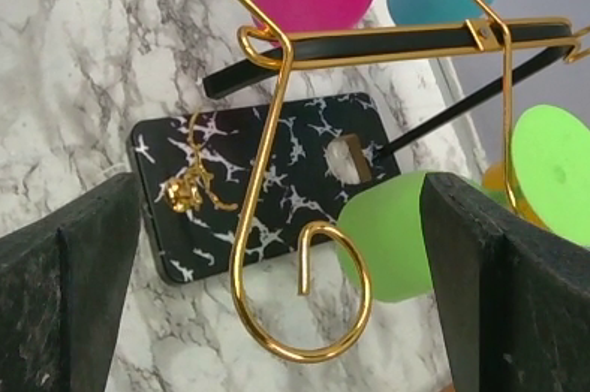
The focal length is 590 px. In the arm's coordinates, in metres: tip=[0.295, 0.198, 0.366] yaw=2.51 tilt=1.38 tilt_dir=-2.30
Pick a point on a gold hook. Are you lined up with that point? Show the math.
Gold hook: pixel (270, 33)
Where the gripper would land if it went straight down: (63, 335)
Offset right in the picture: about 0.030 m
Offset up in the picture: about 0.100 m
Picture right, in the arm's axes = (cos(yaw), sin(yaw)) = (cos(2.51), sin(2.51)) = (-0.807, 0.590)
Picture up, in the arm's axes = (-sin(yaw), cos(yaw)) = (-0.590, -0.807)
Move = offset right * picture right + offset up * picture up = 0.030 * (-0.807, 0.590) + 0.100 * (-0.590, -0.807) = (-0.083, -0.063) m
Target = tip + move = (0.295, 0.198) + (-0.083, -0.063) = (0.212, 0.135) m
Length of the move = sqrt((-0.083)^2 + (-0.063)^2) = 0.104 m
Lined up (within 0.02 m)? 0.104 >= 0.02, so no
